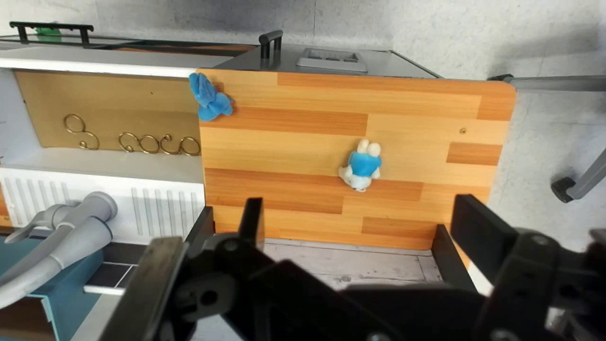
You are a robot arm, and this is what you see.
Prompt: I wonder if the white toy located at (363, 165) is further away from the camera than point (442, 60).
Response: no

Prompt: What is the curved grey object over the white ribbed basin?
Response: It is a faucet.

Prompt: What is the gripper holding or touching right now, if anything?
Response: Nothing that can be seen

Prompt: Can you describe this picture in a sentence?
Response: A robot's black gripper is above a play kitchen with a wooden countertop, a white sink with a grey faucet, and two small soft toys.

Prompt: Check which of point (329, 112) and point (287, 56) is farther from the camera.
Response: point (287, 56)

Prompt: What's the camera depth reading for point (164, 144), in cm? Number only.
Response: 59.4

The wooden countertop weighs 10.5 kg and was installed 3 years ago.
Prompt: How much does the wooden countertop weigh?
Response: The wooden countertop weighs 10.5 kg.

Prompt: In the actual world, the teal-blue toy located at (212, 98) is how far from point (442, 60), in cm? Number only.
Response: 76.5

